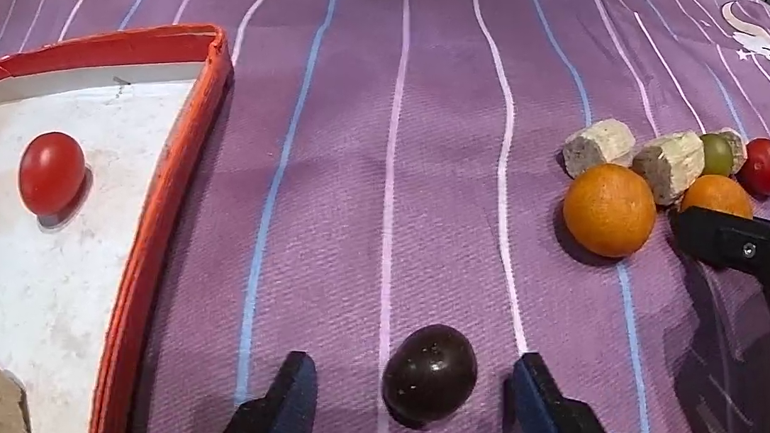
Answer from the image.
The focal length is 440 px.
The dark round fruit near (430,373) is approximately 29 millimetres in width.
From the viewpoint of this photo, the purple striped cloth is 203 millimetres away.
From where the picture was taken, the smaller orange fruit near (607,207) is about 136 millimetres away.
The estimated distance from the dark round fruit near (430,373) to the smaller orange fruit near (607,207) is 81 millimetres.
